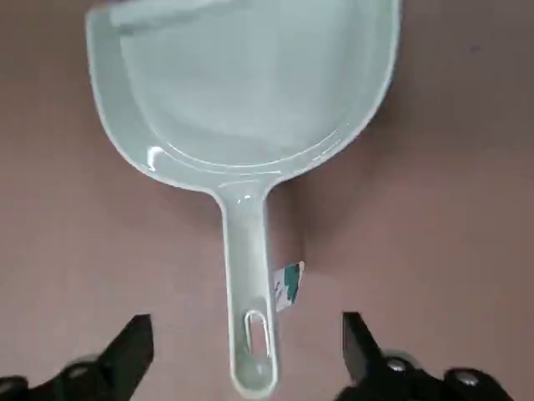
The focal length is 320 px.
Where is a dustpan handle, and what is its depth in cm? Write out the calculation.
Location: (249, 284)
Endpoints: (227, 293), (271, 289)
Span in the image = √((271 − 227)² + (293 − 289)²) = 44 px
Real span ≈ 2.8 cm
Depth = focal length × real span / span in the image = 320 × 2.8 / 44 = 20.4 cm
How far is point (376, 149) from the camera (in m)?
0.26
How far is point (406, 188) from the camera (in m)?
0.25
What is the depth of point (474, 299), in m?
0.25
